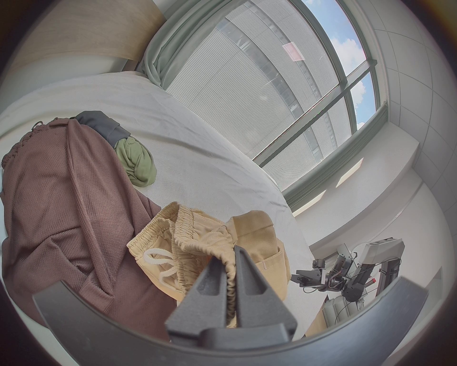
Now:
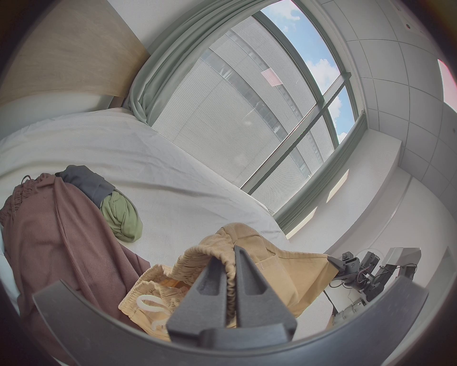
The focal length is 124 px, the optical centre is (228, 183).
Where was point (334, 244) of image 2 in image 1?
[338, 230]
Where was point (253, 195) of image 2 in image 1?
[264, 168]
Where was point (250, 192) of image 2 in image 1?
[260, 165]
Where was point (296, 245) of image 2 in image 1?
[301, 224]
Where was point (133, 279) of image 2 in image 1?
[143, 220]
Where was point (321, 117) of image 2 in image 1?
[342, 99]
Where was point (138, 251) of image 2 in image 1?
[150, 196]
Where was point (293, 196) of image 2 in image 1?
[304, 175]
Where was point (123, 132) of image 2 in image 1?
[138, 91]
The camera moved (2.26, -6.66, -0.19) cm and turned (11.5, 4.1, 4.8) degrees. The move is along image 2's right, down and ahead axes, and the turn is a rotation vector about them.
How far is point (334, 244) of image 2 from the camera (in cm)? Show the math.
Same point in image 1: (338, 230)
Lens distortion: too large to triangulate
Estimated depth ~ 137.6 cm
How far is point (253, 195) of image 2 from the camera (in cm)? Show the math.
Same point in image 1: (264, 168)
Lens distortion: small
Corrected for the turn = (264, 168) rotated by (-11.5, -4.1, -4.8) degrees = (254, 190)
Parallax in y = 190 - 195 = -5 px, too small to triangulate
Estimated depth ~ 159.7 cm
